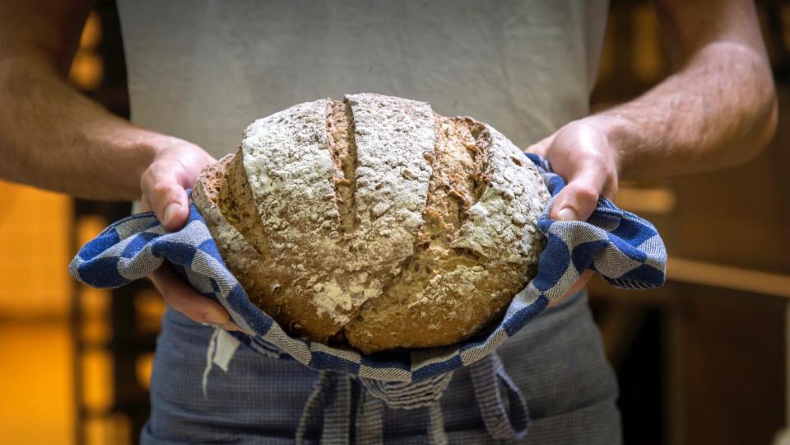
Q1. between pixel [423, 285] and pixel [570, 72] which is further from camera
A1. pixel [570, 72]

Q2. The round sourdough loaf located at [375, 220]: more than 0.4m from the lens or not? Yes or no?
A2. Yes

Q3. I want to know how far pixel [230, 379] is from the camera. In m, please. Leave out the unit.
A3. 1.061

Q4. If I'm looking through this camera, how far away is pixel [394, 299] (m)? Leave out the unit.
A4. 0.884

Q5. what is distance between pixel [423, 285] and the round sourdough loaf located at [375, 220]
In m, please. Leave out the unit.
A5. 0.059

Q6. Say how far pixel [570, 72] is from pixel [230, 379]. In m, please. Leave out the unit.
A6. 0.431

